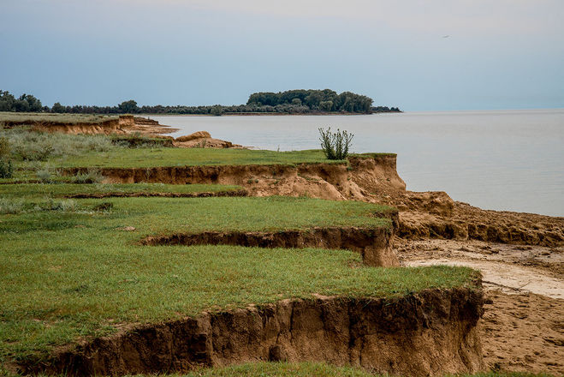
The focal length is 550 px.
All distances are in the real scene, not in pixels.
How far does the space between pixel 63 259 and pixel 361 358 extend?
496cm

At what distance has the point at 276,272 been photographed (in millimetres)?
8258

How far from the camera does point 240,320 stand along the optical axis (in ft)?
22.0

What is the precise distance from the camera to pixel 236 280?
25.6ft

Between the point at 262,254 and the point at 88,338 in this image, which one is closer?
the point at 88,338

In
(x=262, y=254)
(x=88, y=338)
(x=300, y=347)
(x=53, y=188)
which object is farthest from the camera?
(x=53, y=188)

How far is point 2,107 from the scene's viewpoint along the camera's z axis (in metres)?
78.6

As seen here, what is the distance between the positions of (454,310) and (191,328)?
12.3 feet

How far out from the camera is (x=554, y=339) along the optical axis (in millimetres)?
10016

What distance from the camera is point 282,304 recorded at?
23.1 ft

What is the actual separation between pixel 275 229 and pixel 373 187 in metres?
13.9

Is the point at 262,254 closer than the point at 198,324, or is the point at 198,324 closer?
the point at 198,324

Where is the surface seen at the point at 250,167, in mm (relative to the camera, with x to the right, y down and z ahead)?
(-1190, -788, 20516)

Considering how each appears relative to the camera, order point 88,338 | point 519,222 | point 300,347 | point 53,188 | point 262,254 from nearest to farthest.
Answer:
point 88,338
point 300,347
point 262,254
point 53,188
point 519,222

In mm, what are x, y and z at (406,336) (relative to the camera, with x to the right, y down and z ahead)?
(1679, 1997, 7383)

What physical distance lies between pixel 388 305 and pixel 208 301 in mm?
2378

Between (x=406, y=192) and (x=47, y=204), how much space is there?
15.5 metres

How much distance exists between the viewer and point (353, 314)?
7277mm

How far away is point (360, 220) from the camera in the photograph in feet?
39.3

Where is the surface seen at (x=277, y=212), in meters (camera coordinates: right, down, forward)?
(-0.10, 0.57, 12.84)

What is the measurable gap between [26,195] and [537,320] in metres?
13.1

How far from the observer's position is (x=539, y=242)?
18.2 meters

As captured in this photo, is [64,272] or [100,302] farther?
[64,272]
